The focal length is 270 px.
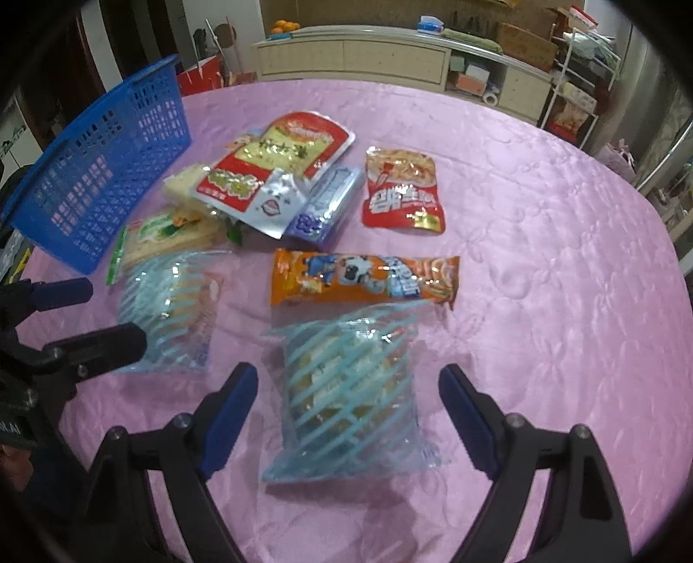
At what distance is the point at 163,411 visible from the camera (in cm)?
12.2

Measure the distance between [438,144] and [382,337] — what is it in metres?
0.23

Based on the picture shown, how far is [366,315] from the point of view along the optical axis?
11.4cm

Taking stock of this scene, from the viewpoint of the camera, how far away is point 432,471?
0.355 feet

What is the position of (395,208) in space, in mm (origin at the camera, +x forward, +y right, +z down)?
(176, 33, -59)

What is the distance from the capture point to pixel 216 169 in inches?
6.31

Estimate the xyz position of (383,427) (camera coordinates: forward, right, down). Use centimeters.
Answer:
(9.0, 1.3, 5.0)

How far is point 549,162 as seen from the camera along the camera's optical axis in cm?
22.7

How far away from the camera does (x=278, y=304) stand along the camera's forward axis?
0.15m

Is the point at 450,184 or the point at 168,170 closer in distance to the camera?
the point at 450,184

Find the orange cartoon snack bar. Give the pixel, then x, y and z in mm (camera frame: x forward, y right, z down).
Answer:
(363, 277), at (132, 8, -9)

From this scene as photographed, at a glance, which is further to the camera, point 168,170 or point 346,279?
point 168,170

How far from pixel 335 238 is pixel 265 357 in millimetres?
88

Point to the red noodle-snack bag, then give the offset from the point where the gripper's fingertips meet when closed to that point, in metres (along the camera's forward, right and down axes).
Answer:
(403,190), offset (0.053, 0.040, -0.113)

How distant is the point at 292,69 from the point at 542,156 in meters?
1.58

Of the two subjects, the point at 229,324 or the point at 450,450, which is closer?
the point at 450,450

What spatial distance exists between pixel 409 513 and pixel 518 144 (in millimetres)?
377

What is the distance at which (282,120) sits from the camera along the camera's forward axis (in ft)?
0.64

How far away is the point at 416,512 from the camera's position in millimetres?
98
